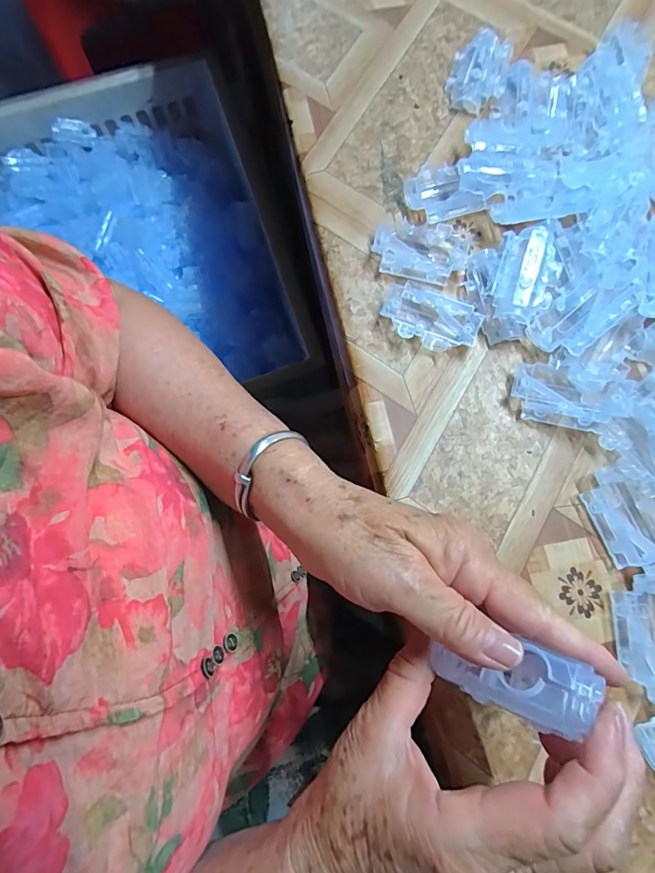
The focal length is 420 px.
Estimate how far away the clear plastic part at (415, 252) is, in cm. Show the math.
Edges: (373, 239), (468, 259)
Real size ~ 7.2 cm
Size in the image = sqrt((468 - 373)**2 + (259 - 239)**2) = 97 px
Depth = focal length * real size / size in the image = 420 * 7.2 / 97 = 31.2 cm
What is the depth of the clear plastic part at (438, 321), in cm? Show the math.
Edges: (384, 299), (476, 338)
Real size ~ 7.1 cm
Size in the image = sqrt((476 - 384)**2 + (338 - 299)**2) = 100 px
Depth = focal length * real size / size in the image = 420 * 7.1 / 100 = 29.8 cm
